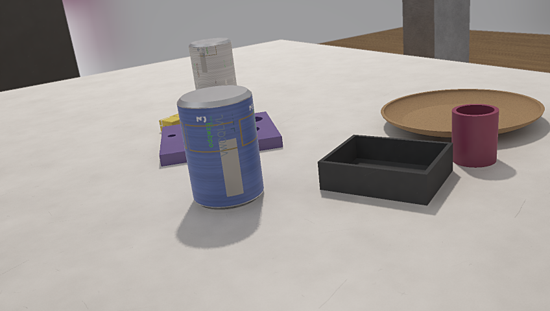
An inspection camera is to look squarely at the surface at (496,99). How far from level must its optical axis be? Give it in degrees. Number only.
62
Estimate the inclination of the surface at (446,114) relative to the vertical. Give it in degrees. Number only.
90
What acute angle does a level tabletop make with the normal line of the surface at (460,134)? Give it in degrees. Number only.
0
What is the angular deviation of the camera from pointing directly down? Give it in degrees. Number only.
70
